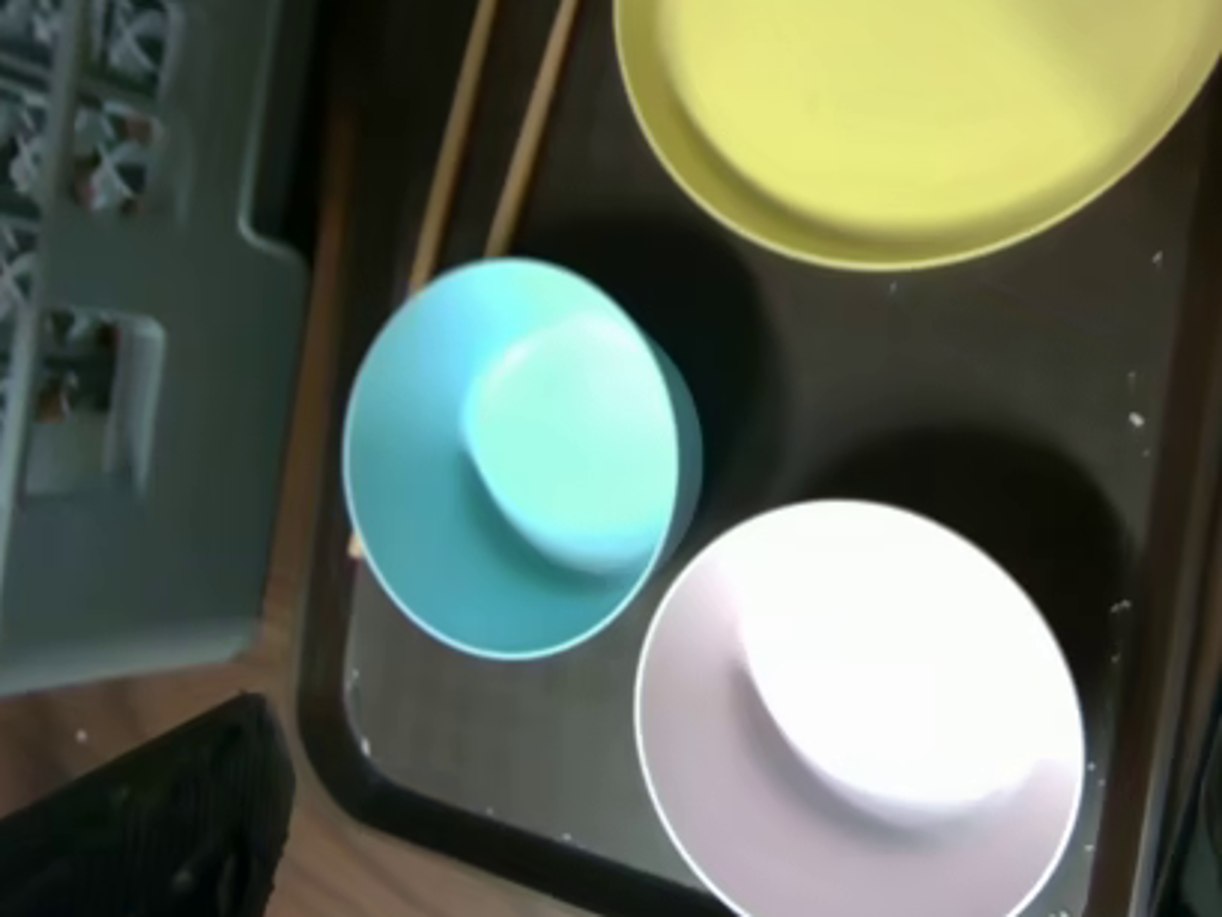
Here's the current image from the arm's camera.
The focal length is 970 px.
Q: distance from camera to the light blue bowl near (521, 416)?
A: 34.0 cm
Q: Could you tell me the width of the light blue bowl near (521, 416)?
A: 11.5 cm
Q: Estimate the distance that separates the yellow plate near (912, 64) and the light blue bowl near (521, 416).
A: 17.3 cm
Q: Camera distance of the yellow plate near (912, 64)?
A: 29.2 cm
